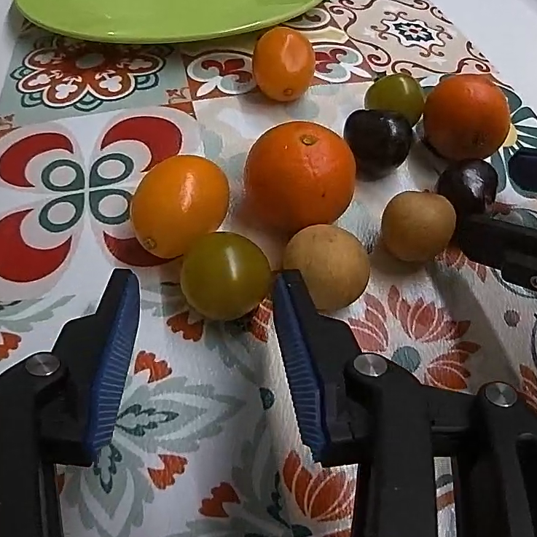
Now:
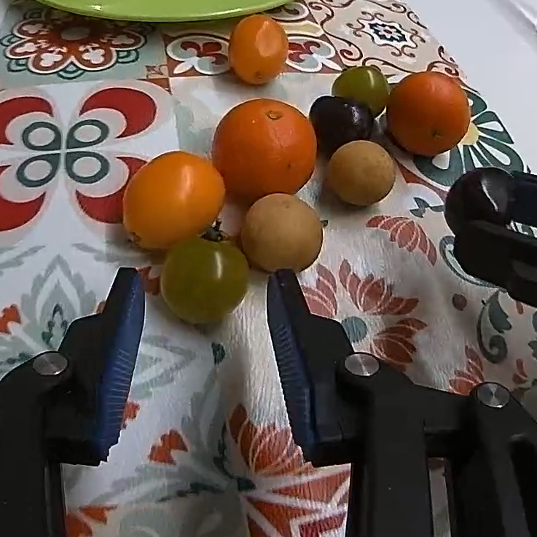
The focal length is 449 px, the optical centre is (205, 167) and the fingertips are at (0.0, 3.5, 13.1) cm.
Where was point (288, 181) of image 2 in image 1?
[325, 208]
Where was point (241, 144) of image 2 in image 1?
[274, 171]
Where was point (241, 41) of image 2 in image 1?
[265, 57]
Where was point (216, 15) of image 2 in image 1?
[236, 30]
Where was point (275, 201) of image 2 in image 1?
[317, 234]
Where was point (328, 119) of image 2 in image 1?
[364, 135]
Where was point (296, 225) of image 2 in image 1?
[345, 257]
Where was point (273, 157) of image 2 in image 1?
[308, 185]
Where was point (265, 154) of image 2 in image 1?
[300, 182]
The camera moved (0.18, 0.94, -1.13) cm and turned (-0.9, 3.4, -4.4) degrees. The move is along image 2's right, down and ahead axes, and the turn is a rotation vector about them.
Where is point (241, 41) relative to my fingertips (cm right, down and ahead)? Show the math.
Match in image 1: (265, 57)
Lens distortion: too large to triangulate
Depth by eye ≈ 20.9 cm
Right of the camera = (x - centre x) · depth / focal length = (241 - 205) · 20.9 / 449 = 1.7 cm
Down from the camera = (y - centre y) · depth / focal length = (41 - 167) · 20.9 / 449 = -5.9 cm
From the fingertips = (right, down, depth) - fingertips = (1.7, -5.9, 20.9) - (0.0, 3.5, 13.1) = (1.7, -9.4, 7.8) cm
Would the fingertips close on that exact spot? no
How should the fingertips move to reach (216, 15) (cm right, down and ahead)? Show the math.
Match in image 1: (236, 30)
Lens distortion: too large to triangulate
Depth by eye ≈ 22.8 cm
Right of the camera ≈ 0.6 cm
Down from the camera ≈ -8.0 cm
From the fingertips = (right, down, depth) - fingertips = (0.6, -8.0, 22.8) - (0.0, 3.5, 13.1) = (0.6, -11.5, 9.7) cm
Would the fingertips close on that exact spot? no
